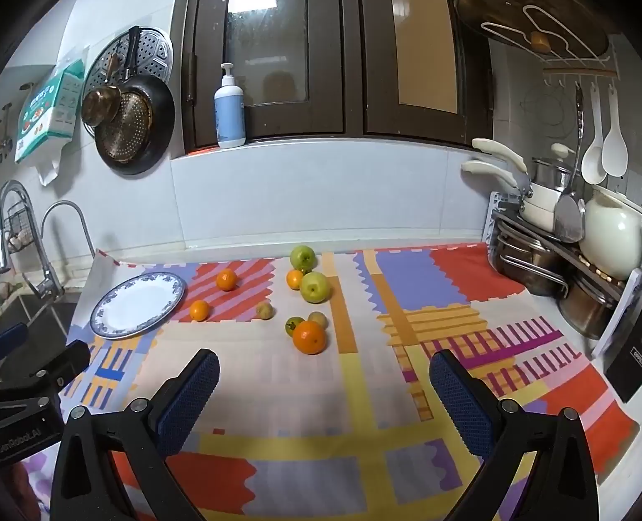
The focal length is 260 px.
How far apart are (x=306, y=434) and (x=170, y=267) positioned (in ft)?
1.566

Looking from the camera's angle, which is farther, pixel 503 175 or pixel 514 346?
pixel 503 175

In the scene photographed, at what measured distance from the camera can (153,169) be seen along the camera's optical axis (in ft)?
1.448

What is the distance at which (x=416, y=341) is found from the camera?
32.0 cm

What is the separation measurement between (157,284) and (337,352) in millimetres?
402

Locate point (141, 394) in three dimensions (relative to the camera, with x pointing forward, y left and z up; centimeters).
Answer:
(23.1, 22.9, -16.5)

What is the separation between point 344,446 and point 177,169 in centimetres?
55.1

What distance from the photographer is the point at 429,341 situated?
318 millimetres

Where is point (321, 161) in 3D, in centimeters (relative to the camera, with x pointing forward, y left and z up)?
(47.2, -0.1, 19.2)

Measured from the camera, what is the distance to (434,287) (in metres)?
0.437

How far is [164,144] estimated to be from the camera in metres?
0.409

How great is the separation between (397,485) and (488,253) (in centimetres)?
54.4

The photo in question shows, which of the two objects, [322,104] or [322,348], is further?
[322,104]

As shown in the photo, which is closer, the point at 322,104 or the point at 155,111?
the point at 155,111

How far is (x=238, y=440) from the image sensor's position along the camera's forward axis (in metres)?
0.198

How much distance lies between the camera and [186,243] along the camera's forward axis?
0.527m

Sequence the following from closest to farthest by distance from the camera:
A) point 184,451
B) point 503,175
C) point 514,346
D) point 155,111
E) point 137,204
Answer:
1. point 184,451
2. point 514,346
3. point 155,111
4. point 503,175
5. point 137,204

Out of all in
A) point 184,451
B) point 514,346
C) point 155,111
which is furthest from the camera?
point 155,111

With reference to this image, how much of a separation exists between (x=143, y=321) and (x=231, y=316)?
165mm

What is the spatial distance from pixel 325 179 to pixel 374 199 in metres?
0.110

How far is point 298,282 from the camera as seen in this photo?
435 millimetres

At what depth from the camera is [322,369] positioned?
286 millimetres

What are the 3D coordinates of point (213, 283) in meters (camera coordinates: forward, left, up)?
(0.470, 0.210, -0.043)
